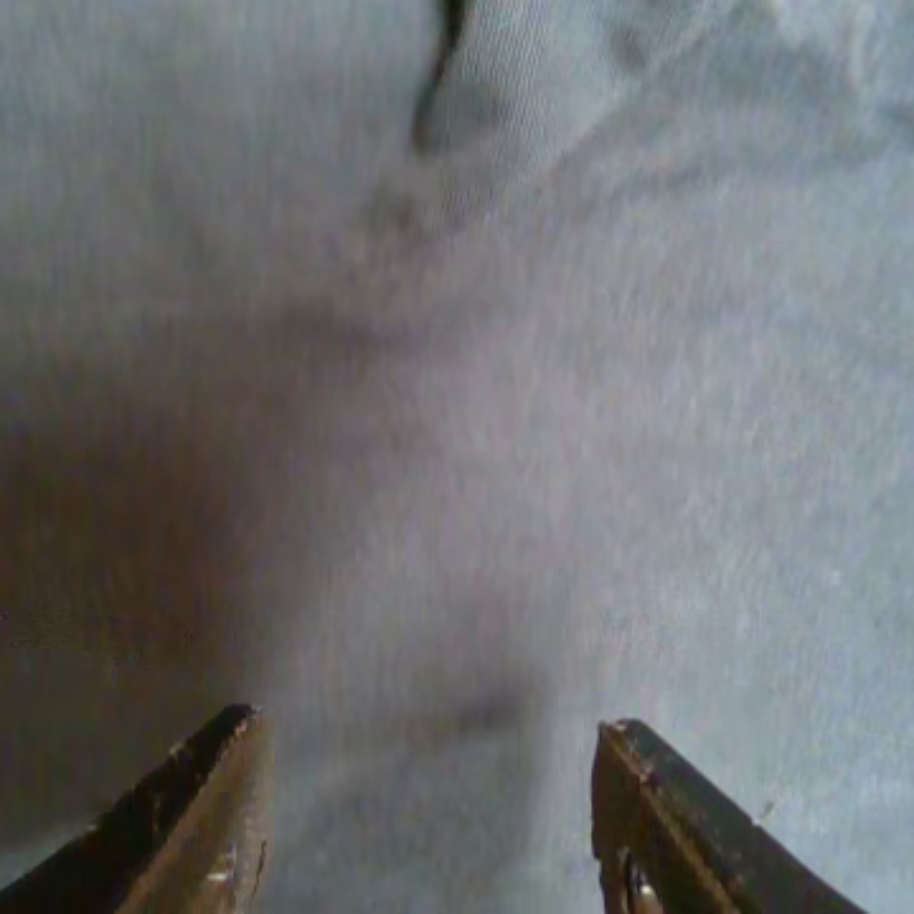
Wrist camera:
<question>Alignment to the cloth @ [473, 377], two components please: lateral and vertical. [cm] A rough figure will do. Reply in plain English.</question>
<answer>Needs 1 cm to the right and 3 cm up to point at the cloth.</answer>
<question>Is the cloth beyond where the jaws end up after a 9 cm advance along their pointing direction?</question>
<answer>No</answer>
